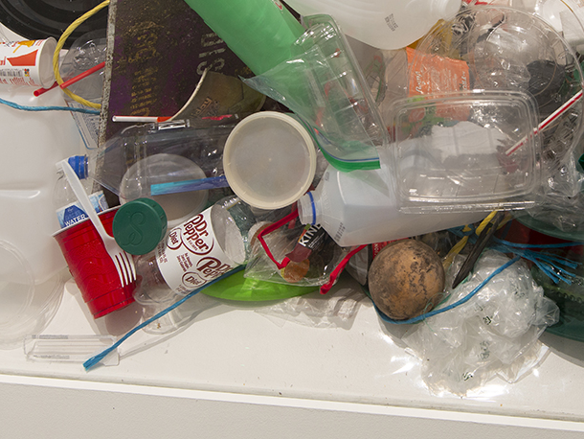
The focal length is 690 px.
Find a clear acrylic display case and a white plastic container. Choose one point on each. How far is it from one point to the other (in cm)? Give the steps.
Clear acrylic display case: pixel (349, 318), depth ≈ 86.3 cm
White plastic container: pixel (6, 209), depth ≈ 88.5 cm
Difference in the image plane ≈ 46.4 cm
Depth difference = 88.5 - 86.3 = 2.2 cm
Straight-line distance = √(difference in the image plane² + depth difference²) = √(46.4² + 2.2²) = 46.5 cm
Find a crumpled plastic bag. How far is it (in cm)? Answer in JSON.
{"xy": [484, 330], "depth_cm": 80.8}
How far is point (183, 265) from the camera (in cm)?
84.4
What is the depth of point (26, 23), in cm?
94.2
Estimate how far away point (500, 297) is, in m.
0.806
